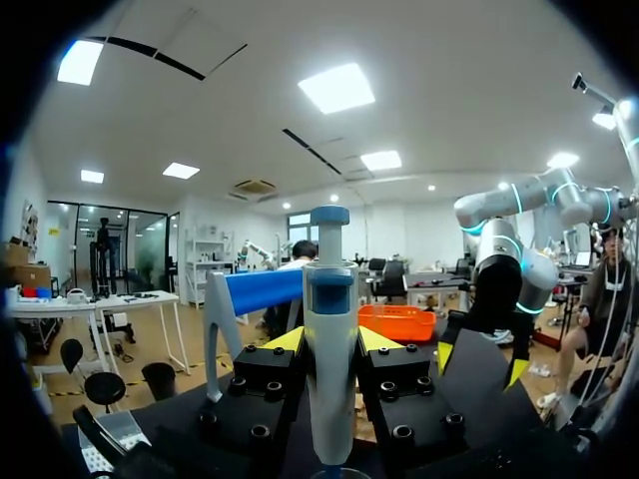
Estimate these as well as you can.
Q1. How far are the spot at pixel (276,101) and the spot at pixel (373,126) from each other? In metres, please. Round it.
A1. 1.2

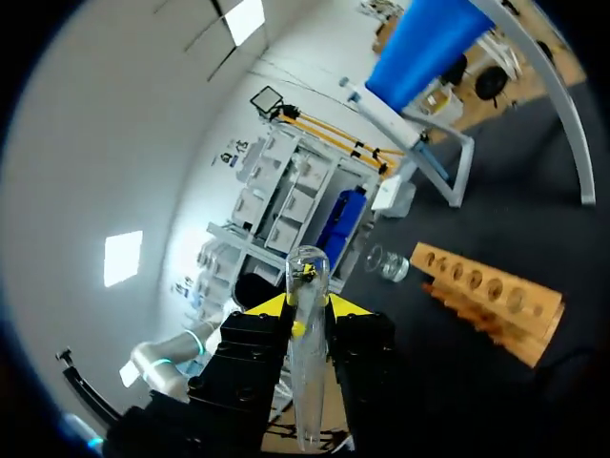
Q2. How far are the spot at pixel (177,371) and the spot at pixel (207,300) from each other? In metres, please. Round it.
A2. 1.8

